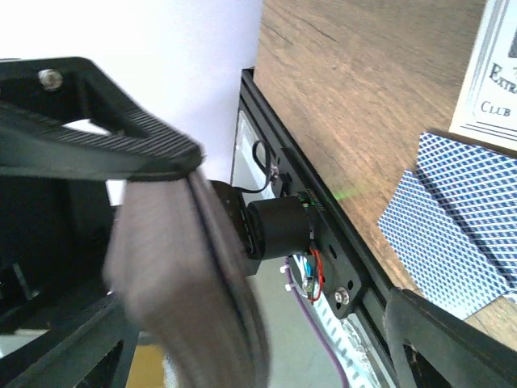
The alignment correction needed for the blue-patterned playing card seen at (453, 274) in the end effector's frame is 11.3cm to the right and 4.9cm down.
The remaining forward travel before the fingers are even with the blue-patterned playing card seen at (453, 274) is 7.6cm.
